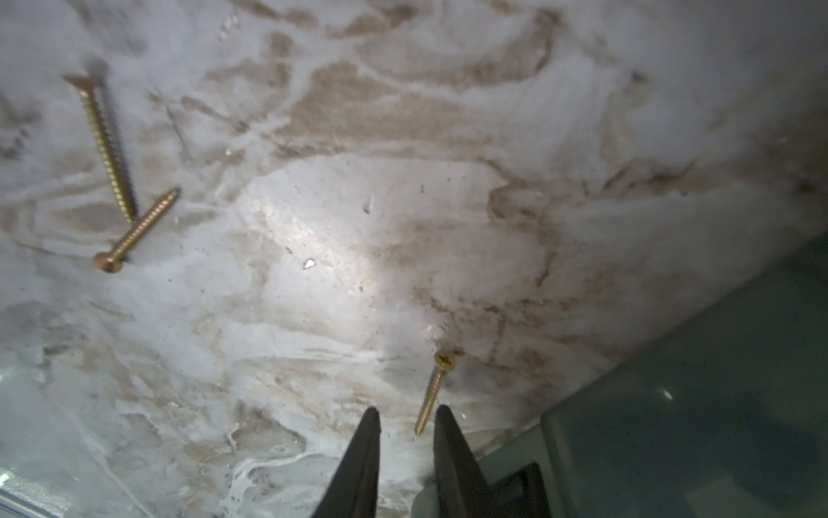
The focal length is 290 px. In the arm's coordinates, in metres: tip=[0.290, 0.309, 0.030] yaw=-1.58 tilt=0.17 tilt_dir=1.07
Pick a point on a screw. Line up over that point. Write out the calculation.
Screw: at (434, 387)
Spot straight below the gripper: (410, 390)
Error right in the picture ~ 0.009 m
Error up in the picture ~ 0.002 m
Picture right, in the arm's axes = (cos(yaw), sin(yaw)) = (cos(-1.58), sin(-1.58)) = (-0.009, -1.000)
Picture up, in the arm's axes = (-sin(yaw), cos(yaw)) = (1.000, -0.009)
Move = error right * picture right + error up * picture up = 0.009 * (-0.009, -1.000) + 0.002 * (1.000, -0.009) = (0.002, -0.009) m
Target = tip + move = (0.290, 0.309) + (0.002, -0.009) = (0.292, 0.300) m
Length of the move = sqrt(0.002**2 + (-0.009)**2) = 0.009 m
Lined up before moving (within 0.02 m)? 0.009 < 0.02, so yes
